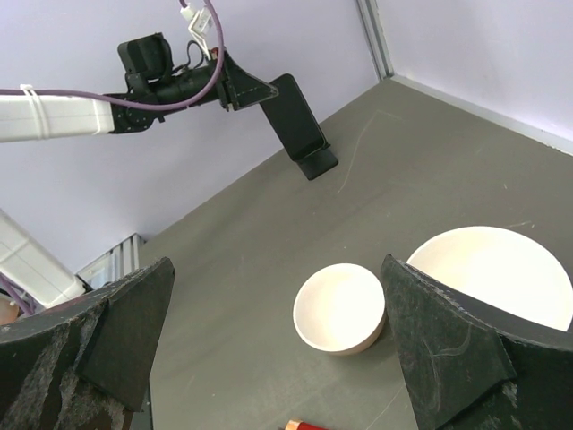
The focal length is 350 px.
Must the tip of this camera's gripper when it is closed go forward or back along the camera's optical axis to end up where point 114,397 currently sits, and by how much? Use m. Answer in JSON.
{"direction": "back", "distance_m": 0.052}

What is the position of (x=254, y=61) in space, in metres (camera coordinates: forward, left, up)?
(0.747, 0.068, 0.335)

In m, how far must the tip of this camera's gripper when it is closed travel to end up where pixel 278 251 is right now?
0.463

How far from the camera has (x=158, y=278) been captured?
132 millimetres

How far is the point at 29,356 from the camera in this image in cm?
6.4

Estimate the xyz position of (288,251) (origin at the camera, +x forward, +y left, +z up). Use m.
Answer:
(0.600, -0.004, -0.057)

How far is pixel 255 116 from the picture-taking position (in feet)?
2.664

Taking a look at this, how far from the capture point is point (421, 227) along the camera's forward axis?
1.688 ft

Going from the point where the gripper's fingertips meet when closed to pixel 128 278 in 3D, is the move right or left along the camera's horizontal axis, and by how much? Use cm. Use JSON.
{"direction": "left", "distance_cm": 4.8}

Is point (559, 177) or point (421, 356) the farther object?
point (559, 177)

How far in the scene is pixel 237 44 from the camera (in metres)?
0.716

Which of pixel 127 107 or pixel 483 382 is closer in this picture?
pixel 483 382

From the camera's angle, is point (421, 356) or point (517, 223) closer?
point (421, 356)

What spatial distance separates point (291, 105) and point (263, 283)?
1.040ft

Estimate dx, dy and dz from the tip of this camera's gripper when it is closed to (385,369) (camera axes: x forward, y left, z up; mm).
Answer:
(261, -120, -158)

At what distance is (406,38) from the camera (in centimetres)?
72.5

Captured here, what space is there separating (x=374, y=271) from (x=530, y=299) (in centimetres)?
18.9

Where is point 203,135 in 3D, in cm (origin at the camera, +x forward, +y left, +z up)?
(79.2, 18.7, 18.6)

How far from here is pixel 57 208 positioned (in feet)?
2.498

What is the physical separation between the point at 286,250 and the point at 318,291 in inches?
5.89

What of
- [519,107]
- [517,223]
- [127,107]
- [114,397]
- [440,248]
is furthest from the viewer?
[519,107]

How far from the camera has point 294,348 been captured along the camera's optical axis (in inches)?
18.90

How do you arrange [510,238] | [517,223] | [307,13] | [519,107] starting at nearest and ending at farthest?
[510,238], [517,223], [519,107], [307,13]

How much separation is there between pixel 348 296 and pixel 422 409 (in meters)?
0.364

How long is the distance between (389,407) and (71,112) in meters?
0.536

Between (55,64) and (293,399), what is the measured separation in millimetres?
683

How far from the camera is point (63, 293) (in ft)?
1.680
